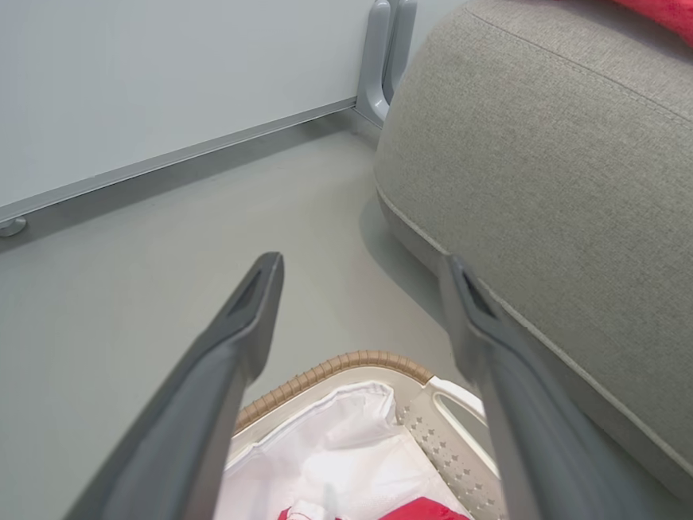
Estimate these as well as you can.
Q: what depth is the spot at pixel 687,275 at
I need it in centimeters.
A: 26 cm
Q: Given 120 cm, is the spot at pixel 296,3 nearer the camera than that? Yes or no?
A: Yes
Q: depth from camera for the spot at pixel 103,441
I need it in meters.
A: 0.37 m
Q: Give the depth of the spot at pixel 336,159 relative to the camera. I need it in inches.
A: 27 in
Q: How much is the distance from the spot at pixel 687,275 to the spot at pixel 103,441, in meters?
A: 0.50 m
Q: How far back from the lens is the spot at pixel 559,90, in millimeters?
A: 285 mm
